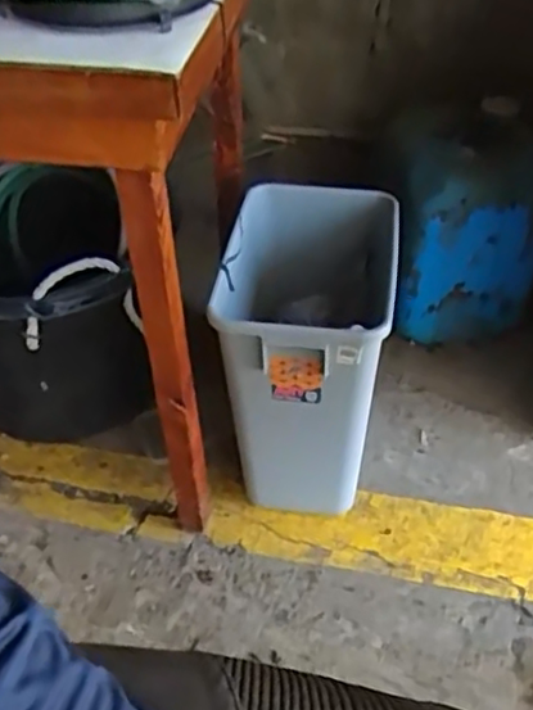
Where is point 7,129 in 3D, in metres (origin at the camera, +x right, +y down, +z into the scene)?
(-0.233, -0.204, 0.715)

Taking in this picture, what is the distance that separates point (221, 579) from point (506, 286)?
2.226ft

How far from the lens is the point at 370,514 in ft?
3.937

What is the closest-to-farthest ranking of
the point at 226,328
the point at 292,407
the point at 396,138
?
the point at 226,328, the point at 292,407, the point at 396,138

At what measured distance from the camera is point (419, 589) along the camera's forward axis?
109.2cm

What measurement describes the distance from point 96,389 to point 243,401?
0.998ft

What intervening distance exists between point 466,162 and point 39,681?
1152 millimetres

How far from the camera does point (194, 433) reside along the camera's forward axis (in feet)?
3.380

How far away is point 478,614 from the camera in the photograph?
3.502 ft

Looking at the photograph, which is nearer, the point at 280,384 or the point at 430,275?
the point at 280,384

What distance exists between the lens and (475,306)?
4.464 ft

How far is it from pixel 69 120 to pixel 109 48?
0.279 feet

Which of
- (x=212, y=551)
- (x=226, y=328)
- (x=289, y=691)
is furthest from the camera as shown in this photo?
(x=212, y=551)

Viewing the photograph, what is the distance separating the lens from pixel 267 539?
118.4cm

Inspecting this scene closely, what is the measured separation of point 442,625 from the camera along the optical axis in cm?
105.8

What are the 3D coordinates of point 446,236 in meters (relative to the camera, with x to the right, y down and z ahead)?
(0.304, -0.199, 1.290)

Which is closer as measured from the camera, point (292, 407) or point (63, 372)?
point (292, 407)

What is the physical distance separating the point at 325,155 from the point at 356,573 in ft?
3.061

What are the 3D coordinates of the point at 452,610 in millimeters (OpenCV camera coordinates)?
(262, 360, 1070)

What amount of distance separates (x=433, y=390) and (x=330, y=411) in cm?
46.3

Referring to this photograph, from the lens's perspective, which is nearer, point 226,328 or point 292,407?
point 226,328

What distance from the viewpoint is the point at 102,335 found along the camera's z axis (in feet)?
3.871

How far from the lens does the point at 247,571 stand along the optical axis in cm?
114.0
